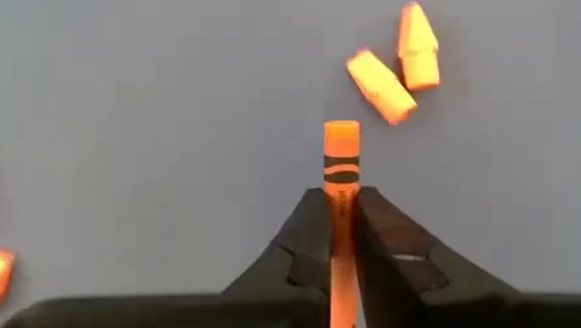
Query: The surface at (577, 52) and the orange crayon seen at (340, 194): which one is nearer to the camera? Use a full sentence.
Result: Out of the surface at (577, 52) and the orange crayon seen at (340, 194), closest to the camera is the orange crayon seen at (340, 194).
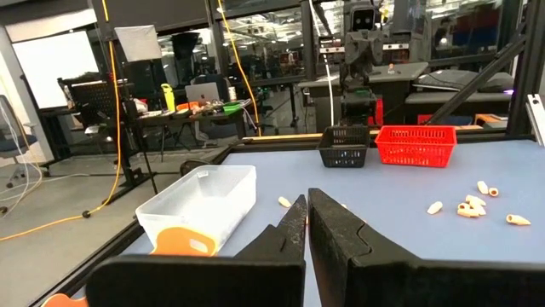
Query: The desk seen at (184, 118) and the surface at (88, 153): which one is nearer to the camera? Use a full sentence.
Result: Out of the desk seen at (184, 118) and the surface at (88, 153), closest to the camera is the desk seen at (184, 118).
